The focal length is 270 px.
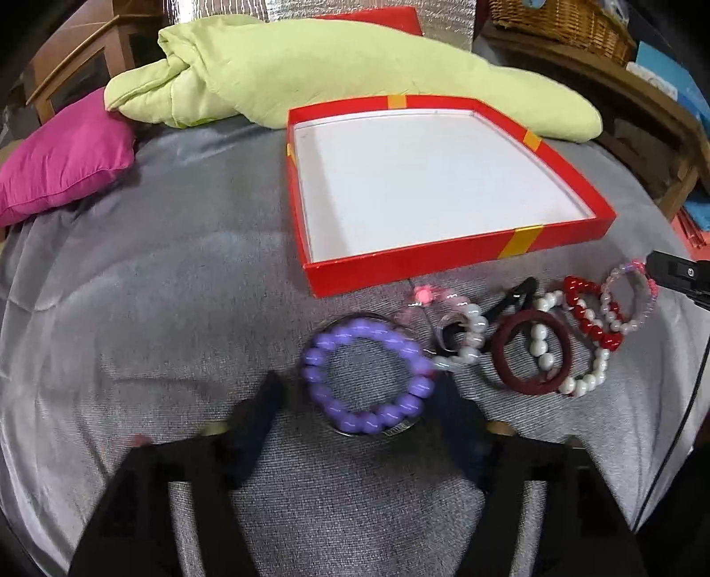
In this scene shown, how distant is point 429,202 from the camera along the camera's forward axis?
187 millimetres

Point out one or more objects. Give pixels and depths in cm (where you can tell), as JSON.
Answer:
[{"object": "black cable", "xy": [675, 443]}, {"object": "wicker basket", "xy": [559, 17]}, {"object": "long green cushion", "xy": [355, 66]}, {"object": "dark red bangle", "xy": [532, 355]}, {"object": "open red box", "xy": [443, 262], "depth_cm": 15.2}, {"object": "red heart bracelet", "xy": [590, 320]}]

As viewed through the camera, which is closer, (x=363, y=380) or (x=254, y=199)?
(x=363, y=380)

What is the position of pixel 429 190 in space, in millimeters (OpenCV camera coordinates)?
(59, -89, 195)

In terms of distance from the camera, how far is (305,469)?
0.101 m

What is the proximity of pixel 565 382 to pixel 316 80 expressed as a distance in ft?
1.259

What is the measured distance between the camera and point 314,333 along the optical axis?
0.139 m

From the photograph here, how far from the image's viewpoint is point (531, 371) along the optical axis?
0.388ft

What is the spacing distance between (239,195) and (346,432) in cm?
21.2

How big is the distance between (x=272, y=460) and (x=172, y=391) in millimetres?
68

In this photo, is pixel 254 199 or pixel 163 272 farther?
pixel 254 199

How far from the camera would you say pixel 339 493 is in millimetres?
95

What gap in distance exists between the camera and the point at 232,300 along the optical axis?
152 mm

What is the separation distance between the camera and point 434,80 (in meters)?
0.267

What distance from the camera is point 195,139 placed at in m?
0.301

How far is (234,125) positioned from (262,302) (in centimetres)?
32.1

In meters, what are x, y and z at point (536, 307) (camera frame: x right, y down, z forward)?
(0.106, 0.002, 0.133)

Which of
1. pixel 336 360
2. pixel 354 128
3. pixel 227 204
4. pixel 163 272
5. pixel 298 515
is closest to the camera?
pixel 298 515
